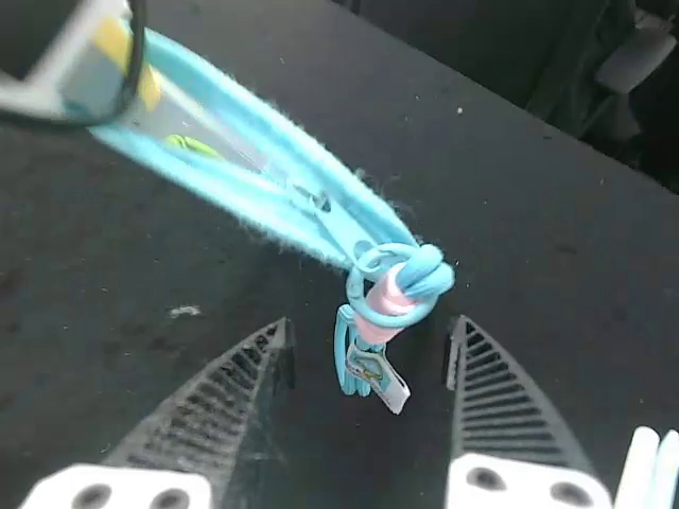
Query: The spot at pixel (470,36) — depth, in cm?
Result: Approx. 66.4 centimeters.
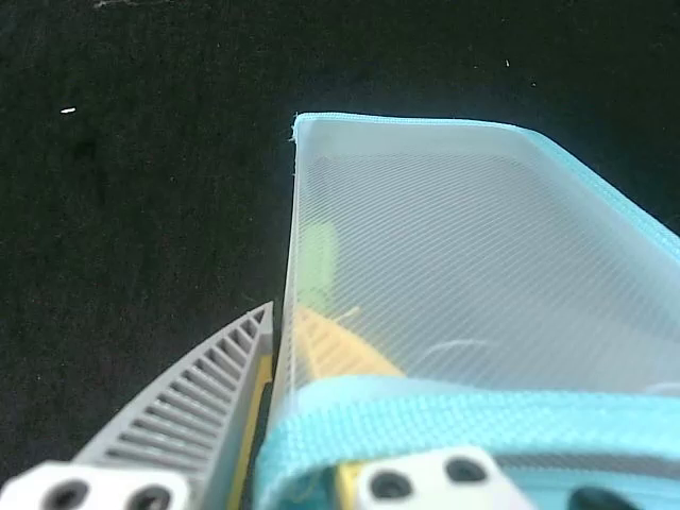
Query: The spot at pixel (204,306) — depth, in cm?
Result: Approx. 25.3 centimeters.
